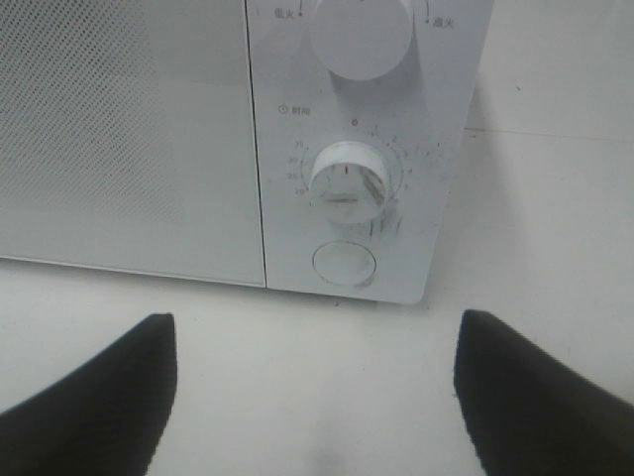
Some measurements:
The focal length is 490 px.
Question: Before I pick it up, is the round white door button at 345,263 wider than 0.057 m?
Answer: Nope

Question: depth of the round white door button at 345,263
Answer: 0.278 m

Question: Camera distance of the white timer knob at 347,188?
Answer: 0.222 m

